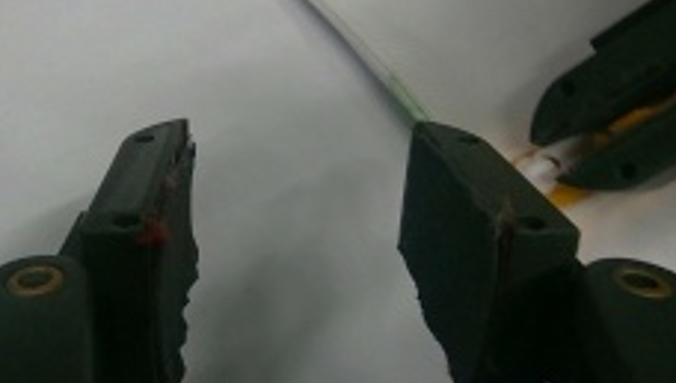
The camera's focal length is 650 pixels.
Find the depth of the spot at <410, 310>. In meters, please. Approximately 0.134 meters
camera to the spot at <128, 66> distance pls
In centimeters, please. Approximately 14.4 centimeters
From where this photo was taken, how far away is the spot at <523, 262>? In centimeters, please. Approximately 7.6 centimeters
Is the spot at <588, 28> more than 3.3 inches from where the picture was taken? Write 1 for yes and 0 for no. 1
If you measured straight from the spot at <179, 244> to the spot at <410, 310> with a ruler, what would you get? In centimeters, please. Approximately 6.2 centimeters
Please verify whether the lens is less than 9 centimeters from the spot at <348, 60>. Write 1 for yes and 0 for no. 0
